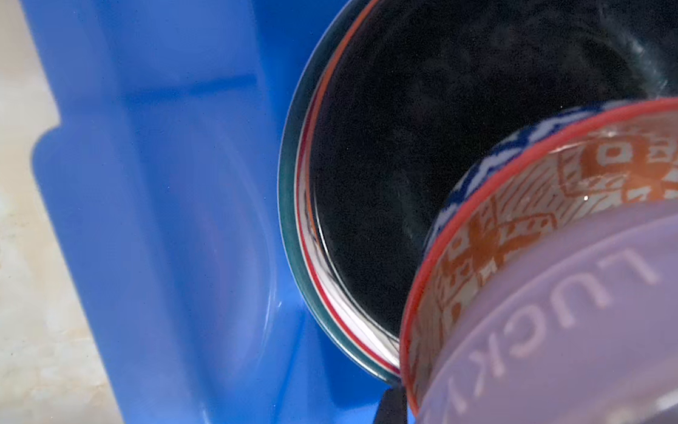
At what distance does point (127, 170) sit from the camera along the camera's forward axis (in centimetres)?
8.8

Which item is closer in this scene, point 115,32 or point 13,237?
point 115,32

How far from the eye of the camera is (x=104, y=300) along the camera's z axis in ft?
0.309

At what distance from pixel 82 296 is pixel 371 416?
6.24 inches

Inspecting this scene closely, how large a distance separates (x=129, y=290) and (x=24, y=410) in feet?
0.601

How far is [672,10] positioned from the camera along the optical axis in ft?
0.348

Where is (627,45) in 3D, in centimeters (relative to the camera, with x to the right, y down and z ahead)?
(9.3, -5.0, 11.4)

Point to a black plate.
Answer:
(491, 86)

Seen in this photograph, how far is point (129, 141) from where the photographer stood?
0.088 metres

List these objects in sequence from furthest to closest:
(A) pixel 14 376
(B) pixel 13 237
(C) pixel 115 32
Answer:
1. (A) pixel 14 376
2. (B) pixel 13 237
3. (C) pixel 115 32

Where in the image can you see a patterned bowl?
[617,174]

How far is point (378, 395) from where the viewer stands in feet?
0.690

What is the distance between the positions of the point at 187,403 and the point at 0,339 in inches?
6.46

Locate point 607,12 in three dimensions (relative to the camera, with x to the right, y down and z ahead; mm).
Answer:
(83, -58, 110)

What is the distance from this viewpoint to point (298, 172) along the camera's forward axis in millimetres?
135

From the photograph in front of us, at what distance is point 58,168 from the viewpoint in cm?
8.9

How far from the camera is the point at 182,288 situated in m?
0.098

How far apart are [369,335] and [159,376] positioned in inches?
2.57
